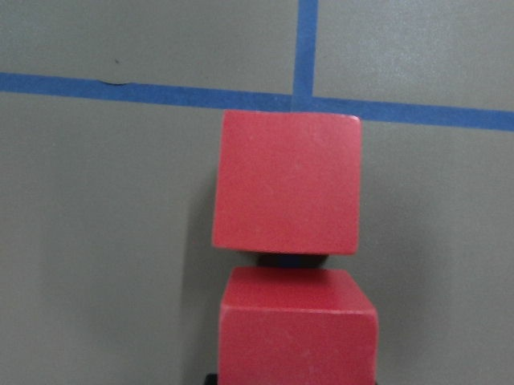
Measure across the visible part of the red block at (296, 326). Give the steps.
True span ≈ 4.8 cm
Edges: (219, 326), (377, 326)
Apparent span = 377 − 219 = 158 px
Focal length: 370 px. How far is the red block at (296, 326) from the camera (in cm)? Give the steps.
Depth = focal length × true span / apparent span = 370 × 4.8 / 158 = 11.2 cm
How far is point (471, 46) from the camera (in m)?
0.184
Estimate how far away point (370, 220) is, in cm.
17.7
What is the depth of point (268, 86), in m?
0.186
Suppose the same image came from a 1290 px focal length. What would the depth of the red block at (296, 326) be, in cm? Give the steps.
Depth = focal length × true span / apparent span = 1290 × 4.8 / 158 = 39.2 cm
